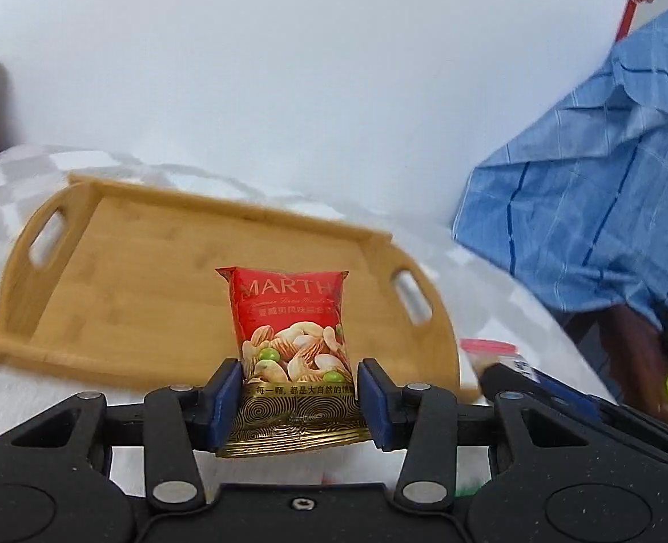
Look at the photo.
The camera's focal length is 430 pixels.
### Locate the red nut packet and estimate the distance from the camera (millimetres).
(290, 328), 153 mm

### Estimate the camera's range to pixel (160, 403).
89 mm

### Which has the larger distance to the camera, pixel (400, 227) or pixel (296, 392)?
pixel (400, 227)

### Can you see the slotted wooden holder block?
no

